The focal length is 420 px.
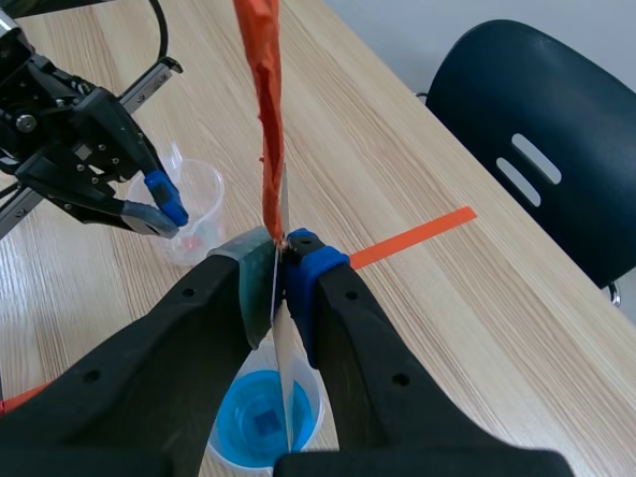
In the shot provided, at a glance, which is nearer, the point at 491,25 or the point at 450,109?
the point at 491,25

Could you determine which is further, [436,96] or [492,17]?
[492,17]

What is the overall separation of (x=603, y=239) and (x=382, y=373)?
595 millimetres

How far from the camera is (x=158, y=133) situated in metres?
0.591

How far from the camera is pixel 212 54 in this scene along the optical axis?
0.699 metres

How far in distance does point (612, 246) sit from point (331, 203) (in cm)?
36.5

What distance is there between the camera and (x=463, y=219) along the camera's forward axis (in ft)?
1.729

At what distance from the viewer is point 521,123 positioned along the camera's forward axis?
63.1cm

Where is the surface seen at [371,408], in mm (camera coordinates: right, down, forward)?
(8, 25, 63)

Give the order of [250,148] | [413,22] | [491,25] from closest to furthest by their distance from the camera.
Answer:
[250,148]
[491,25]
[413,22]

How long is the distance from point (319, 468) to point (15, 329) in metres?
0.497

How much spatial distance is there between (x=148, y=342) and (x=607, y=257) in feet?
2.000

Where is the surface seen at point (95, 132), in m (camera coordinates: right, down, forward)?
(-0.128, -0.061, 0.241)

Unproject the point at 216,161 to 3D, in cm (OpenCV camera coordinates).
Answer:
(-13.6, -10.3, 56.5)

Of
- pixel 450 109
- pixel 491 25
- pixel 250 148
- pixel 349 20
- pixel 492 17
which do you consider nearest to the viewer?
pixel 250 148

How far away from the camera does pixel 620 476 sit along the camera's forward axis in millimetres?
371

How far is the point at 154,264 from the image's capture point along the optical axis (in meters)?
0.475

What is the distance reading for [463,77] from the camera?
0.679 meters

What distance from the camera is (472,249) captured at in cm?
50.2

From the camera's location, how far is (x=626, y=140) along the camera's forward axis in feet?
1.737

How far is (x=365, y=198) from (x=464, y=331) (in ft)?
0.662

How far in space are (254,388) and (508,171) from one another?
0.551 meters

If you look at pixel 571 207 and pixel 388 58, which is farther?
pixel 388 58
